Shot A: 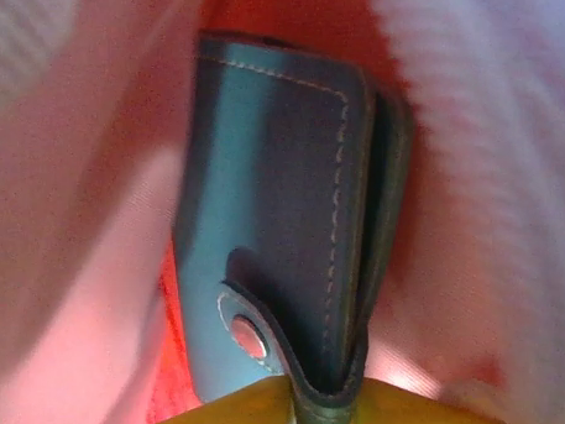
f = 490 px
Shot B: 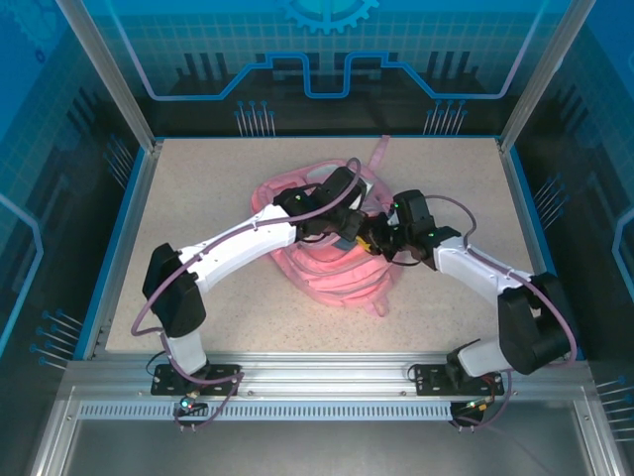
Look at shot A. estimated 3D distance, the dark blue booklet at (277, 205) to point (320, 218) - 0.011 metres
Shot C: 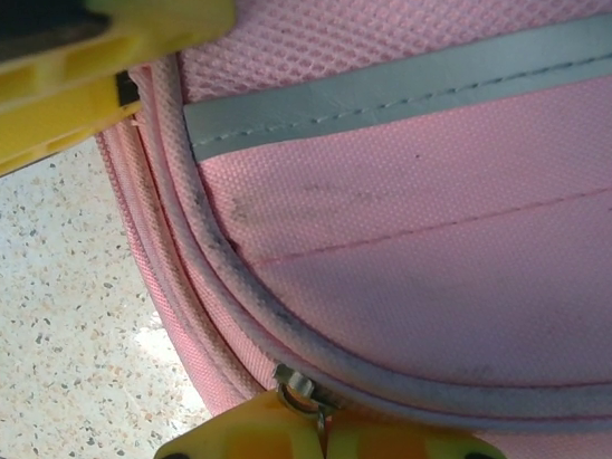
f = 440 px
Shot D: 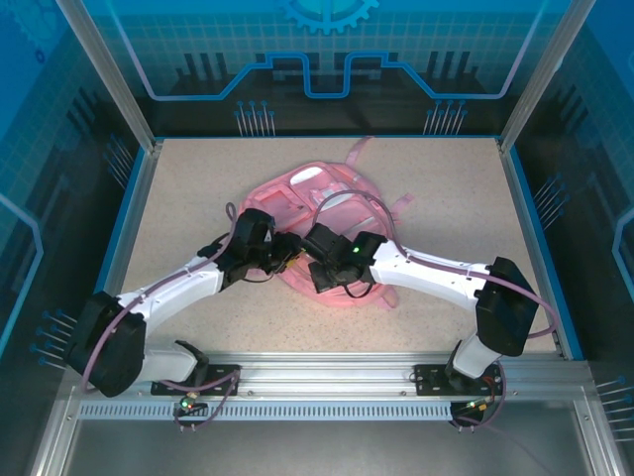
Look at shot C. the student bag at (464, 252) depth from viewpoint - 0.071 metres
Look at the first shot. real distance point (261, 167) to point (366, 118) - 0.025 metres
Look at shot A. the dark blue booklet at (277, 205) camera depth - 0.083 metres
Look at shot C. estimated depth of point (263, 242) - 0.078 metres
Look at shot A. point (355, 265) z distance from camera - 0.074 metres
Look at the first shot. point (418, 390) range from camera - 0.081 metres
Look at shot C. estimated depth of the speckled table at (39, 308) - 0.222 metres
